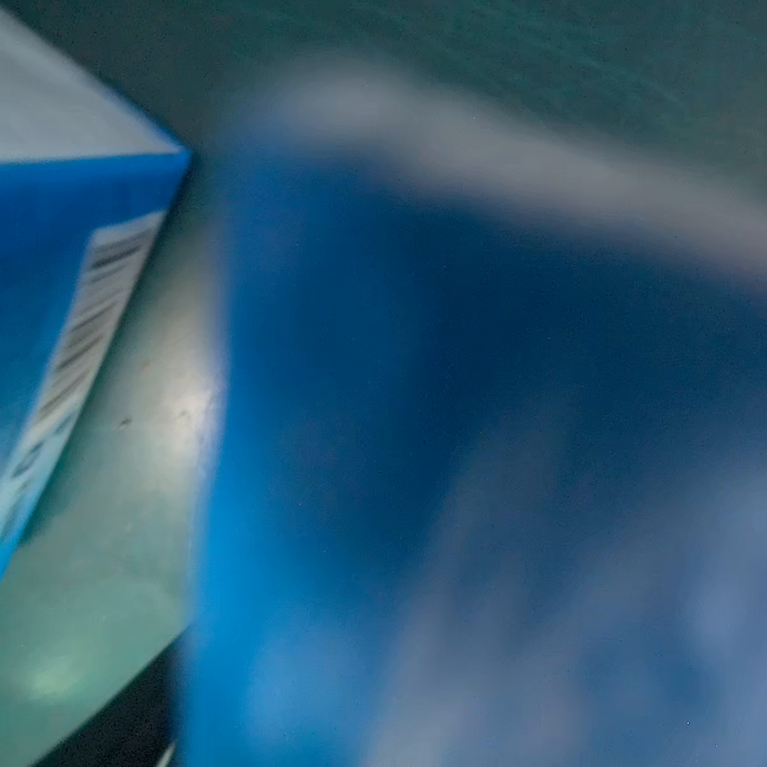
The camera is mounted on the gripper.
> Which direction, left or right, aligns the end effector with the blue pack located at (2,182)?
To reach the blue pack located at (2,182), the hand has to go left.
